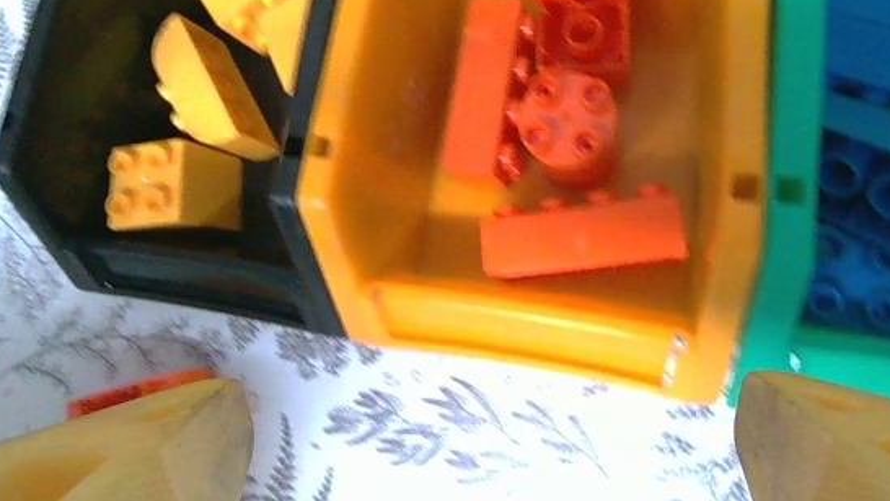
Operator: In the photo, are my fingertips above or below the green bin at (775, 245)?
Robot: In the photo, the fingertips are below the green bin at (775, 245).
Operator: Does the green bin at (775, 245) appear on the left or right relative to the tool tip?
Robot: Horizontally, the green bin at (775, 245) is offset from the gripper to the right.
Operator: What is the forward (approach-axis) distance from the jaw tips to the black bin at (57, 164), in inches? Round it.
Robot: Along where the gripper points, the separation between its tips and the black bin at (57, 164) is 5 in.
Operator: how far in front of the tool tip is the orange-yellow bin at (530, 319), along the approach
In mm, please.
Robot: Ignoring sideways offset, the orange-yellow bin at (530, 319) is ahead of the fingertips along the gripper's axis by 82 mm.
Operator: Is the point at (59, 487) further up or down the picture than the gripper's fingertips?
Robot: The point at (59, 487) is further down in the picture.
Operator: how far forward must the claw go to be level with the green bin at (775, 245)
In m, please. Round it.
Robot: The axial distance from the jaws to the green bin at (775, 245) is 0.05 m.
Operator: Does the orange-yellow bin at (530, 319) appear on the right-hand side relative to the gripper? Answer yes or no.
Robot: yes
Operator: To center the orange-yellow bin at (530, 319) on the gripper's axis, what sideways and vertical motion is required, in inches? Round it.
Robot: The sideways and vertical offset from the gripper's axis to the orange-yellow bin at (530, 319) is 1 in to the right and 2 in down.
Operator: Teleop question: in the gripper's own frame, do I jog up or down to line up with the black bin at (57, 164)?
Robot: For pointing at the black bin at (57, 164), the required vertical shift in the end effector's frame is down.
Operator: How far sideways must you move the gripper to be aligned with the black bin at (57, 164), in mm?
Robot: Measured sideways from the fingers, the position of the black bin at (57, 164) is 154 mm to the left.
